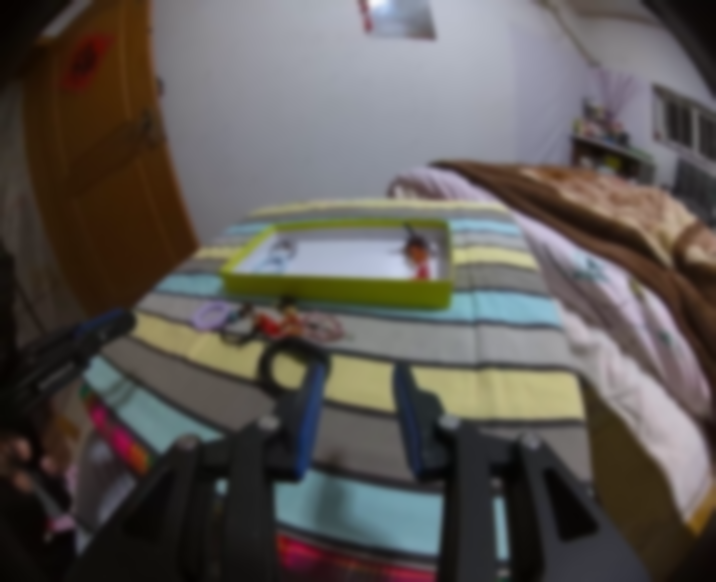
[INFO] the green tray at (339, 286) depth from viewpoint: 28.3 cm
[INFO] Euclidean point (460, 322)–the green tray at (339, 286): 12.6 cm
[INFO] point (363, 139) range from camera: 127.3 cm
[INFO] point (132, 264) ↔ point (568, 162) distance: 311.8 cm
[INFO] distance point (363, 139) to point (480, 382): 141.7 cm
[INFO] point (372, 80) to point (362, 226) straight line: 123.9 cm
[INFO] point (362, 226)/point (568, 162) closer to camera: point (362, 226)
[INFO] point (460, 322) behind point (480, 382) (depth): 5.6 cm
